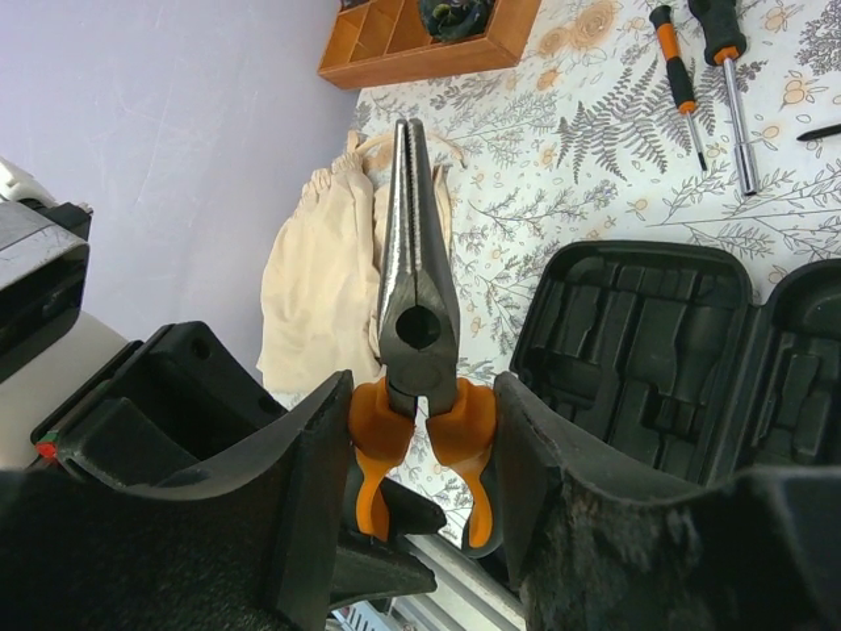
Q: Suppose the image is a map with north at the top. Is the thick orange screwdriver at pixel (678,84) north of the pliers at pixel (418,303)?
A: yes
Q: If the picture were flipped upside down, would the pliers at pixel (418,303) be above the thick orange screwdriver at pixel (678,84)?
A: yes
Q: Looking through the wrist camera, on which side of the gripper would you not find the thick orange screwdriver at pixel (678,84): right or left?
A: left
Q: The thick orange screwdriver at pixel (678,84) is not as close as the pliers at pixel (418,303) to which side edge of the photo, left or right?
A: left
